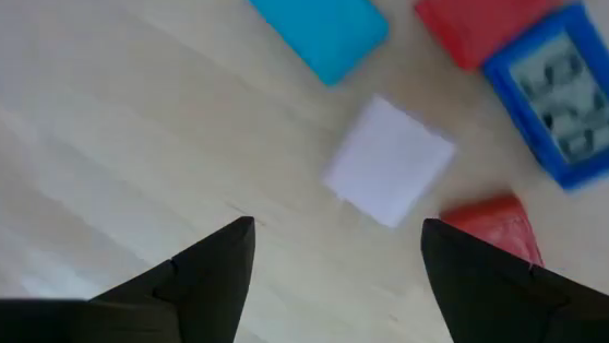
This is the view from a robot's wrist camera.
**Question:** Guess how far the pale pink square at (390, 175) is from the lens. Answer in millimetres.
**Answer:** 148

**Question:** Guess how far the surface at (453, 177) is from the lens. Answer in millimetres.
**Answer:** 167

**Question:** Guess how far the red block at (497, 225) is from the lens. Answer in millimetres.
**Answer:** 153

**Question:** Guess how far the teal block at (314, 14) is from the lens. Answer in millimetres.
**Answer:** 147

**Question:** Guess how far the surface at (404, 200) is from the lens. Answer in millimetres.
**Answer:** 149

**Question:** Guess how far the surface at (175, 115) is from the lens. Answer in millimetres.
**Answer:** 200

